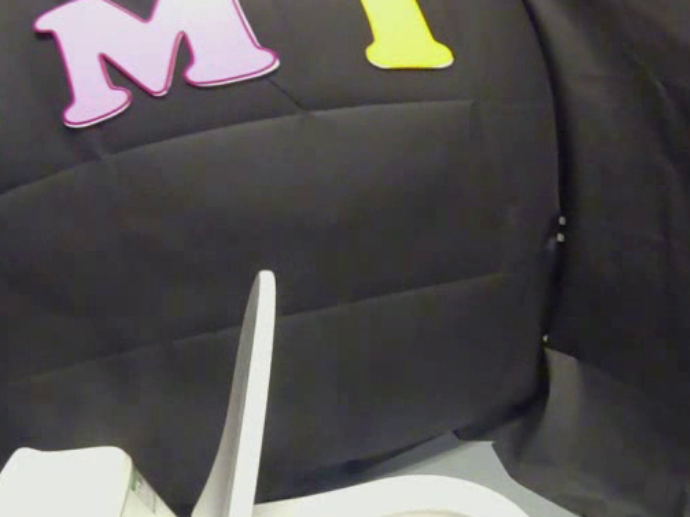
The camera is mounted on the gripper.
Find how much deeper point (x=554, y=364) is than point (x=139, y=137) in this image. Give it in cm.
approx. 37.8cm
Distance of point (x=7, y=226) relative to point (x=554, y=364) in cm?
approx. 123.2cm
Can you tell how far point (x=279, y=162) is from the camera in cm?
approx. 71.7cm
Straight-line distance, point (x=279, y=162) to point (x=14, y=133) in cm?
approx. 45.3cm
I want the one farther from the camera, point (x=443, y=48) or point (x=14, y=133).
point (x=443, y=48)
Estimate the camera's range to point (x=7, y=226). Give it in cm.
approx. 61.5cm
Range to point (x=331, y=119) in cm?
approx. 72.2cm
